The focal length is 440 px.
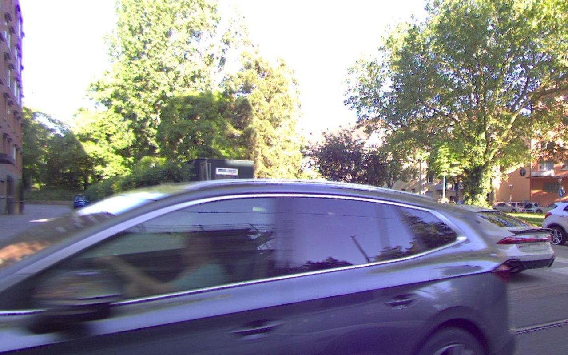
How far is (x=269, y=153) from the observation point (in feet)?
128

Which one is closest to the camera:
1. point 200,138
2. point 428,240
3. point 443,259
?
point 428,240

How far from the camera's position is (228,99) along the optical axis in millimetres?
40212

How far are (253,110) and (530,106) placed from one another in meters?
28.9

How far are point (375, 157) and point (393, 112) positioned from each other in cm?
972

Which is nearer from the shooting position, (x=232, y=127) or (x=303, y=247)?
(x=303, y=247)

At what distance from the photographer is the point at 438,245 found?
8.76 feet

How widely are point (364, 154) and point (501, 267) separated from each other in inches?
1918

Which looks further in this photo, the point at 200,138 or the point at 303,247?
the point at 200,138

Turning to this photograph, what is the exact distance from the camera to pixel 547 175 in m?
54.9

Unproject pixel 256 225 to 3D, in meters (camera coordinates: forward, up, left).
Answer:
(2.66, -0.28, 0.16)

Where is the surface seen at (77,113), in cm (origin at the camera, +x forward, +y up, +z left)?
(7276, 935, 3145)

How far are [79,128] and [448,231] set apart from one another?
245 ft

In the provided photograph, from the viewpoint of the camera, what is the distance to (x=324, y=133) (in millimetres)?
48261

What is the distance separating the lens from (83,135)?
72.8m

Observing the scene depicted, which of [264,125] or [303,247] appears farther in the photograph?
[264,125]

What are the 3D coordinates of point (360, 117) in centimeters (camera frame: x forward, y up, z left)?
(5064, 668, -894)

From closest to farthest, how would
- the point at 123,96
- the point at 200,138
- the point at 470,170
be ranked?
1. the point at 470,170
2. the point at 200,138
3. the point at 123,96

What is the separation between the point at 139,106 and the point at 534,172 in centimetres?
5163

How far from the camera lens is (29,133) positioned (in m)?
70.9

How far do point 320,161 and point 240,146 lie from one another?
17.5 metres

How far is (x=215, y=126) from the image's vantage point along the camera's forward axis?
40.6 meters

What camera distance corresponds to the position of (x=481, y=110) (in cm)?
3398
